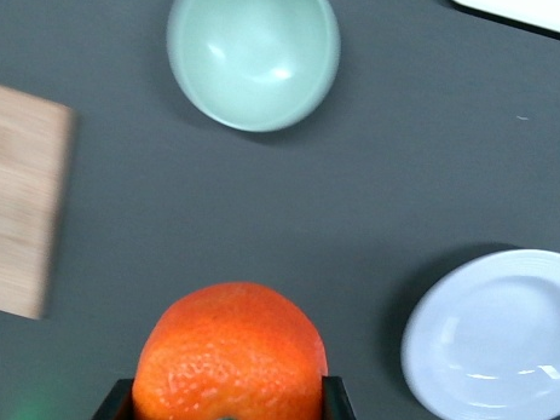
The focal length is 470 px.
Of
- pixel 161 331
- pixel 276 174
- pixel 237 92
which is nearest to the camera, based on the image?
pixel 161 331

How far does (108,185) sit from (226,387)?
0.39m

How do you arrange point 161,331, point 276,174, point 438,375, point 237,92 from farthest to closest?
point 438,375 → point 276,174 → point 237,92 → point 161,331

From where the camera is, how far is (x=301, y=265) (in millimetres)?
504

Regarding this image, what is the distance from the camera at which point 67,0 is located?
434 millimetres

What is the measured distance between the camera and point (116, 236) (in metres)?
0.49

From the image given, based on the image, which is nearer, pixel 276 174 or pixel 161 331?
pixel 161 331

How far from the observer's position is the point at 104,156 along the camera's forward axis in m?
0.47

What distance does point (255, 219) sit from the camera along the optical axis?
490 millimetres

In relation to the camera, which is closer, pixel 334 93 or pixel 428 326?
pixel 334 93

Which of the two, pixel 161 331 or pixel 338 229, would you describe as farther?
pixel 338 229

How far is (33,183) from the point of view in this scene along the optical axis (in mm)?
464

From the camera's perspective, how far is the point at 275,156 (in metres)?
0.47

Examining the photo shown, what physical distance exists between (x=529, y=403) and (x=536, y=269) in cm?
17.1

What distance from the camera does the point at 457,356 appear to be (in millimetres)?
519

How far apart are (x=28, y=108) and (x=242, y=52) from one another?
0.21m

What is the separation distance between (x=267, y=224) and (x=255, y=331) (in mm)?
349

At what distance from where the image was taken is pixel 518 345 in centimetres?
52.0

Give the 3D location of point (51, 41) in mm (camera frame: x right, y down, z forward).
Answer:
(-216, -159, 443)

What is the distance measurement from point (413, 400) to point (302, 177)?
0.30m

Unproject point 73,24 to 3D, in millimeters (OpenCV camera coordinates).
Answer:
(-194, -173, 440)

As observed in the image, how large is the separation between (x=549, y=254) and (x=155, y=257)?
15.87 inches

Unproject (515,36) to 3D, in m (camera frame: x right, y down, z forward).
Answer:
(0.216, -0.158, 0.448)
